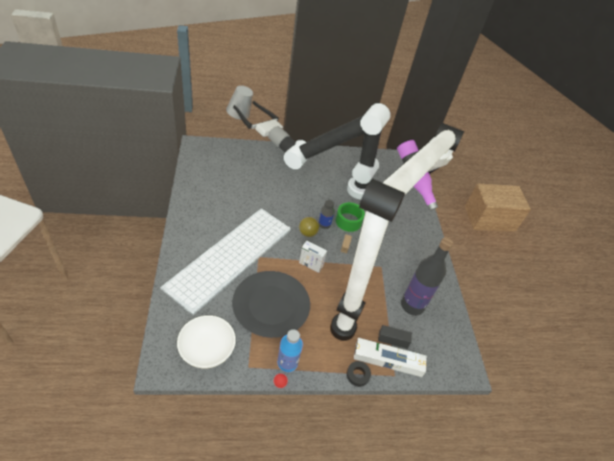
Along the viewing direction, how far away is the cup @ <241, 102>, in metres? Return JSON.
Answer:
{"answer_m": 1.71}
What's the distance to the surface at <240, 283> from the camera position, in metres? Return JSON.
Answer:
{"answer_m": 1.39}
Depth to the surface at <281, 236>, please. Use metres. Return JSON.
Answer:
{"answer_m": 1.54}
